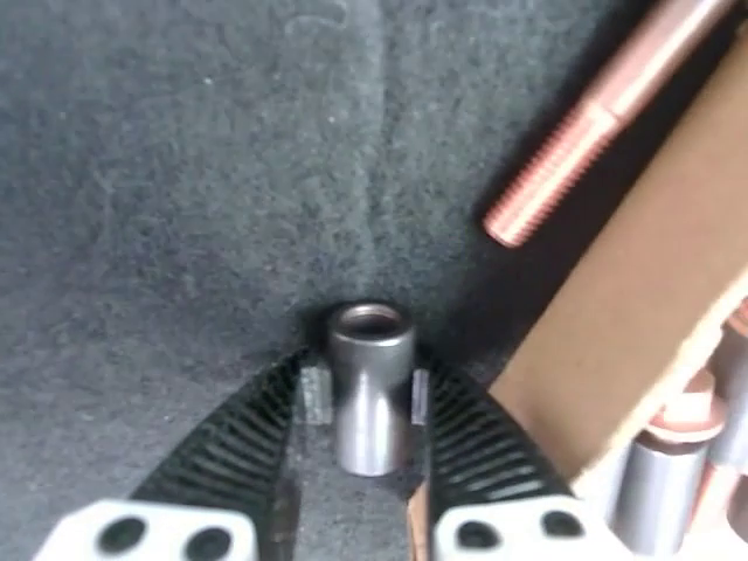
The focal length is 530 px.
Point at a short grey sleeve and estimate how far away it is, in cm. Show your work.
Position in the image: (371, 392)
Edges: (371, 303), (371, 477)
Size in the image = 477 − 303 = 174 px
Real size ≈ 4.3 cm
Depth = focal length × real size / size in the image = 530 × 4.3 / 174 = 13.1 cm
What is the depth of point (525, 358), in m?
0.140
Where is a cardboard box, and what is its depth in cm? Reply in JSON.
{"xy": [637, 304], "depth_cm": 11.5}
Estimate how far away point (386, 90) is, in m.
0.114
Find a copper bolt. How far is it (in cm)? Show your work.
Position in the image: (584, 130)
Edges: (583, 92), (624, 127)
Size in the image = √((624 − 583)² + (127 − 92)²) = 54 px
Real size ≈ 1.2 cm
Depth = focal length × real size / size in the image = 530 × 1.2 / 54 = 11.8 cm
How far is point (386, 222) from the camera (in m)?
0.127
